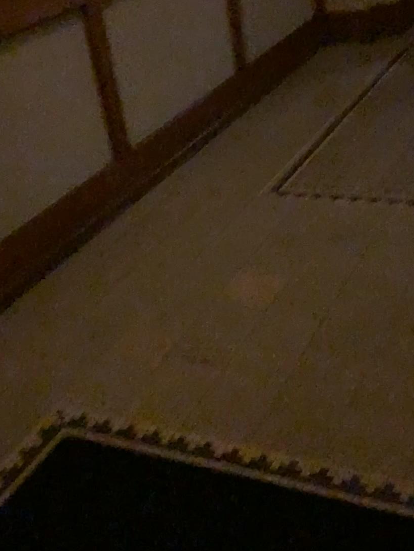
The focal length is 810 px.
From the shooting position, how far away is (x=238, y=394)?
225cm

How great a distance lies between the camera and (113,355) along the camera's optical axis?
2.49 metres

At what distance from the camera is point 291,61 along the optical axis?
4.87 meters

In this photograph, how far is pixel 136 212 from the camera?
3.35 m

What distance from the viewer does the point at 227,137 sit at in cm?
398

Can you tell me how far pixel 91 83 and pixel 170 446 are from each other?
169cm

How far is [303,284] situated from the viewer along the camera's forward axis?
2.69 metres

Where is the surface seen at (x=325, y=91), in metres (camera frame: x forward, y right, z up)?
(4.39, 0.66, 1.02)

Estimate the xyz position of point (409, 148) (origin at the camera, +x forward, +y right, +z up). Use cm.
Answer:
(354, 90, 57)

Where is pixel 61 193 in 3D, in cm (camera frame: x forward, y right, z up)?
(315, -57, 32)

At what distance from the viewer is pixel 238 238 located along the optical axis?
302cm

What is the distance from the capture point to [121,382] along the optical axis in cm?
237

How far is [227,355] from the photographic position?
2.41 meters
